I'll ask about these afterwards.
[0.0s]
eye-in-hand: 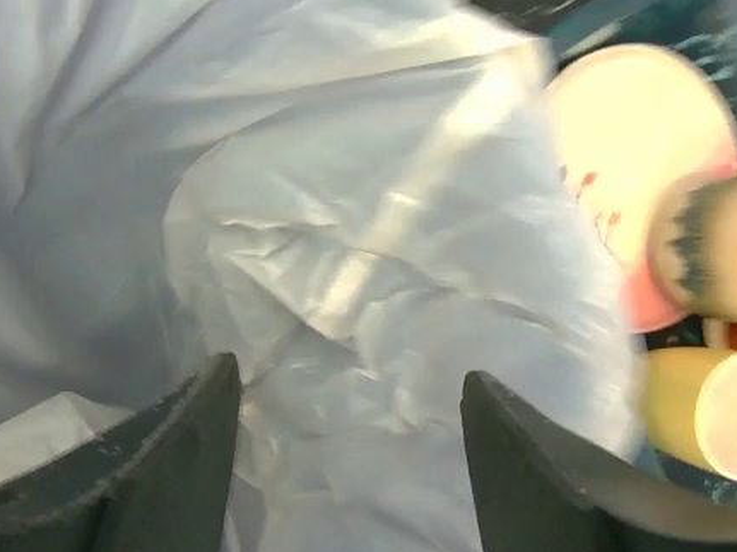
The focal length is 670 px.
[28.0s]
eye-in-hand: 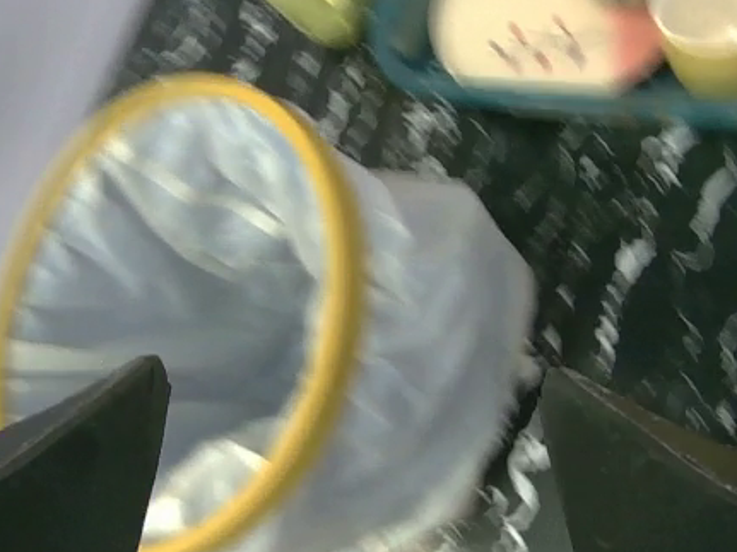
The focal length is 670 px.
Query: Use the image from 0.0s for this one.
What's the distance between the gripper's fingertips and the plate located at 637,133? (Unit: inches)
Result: 16.7
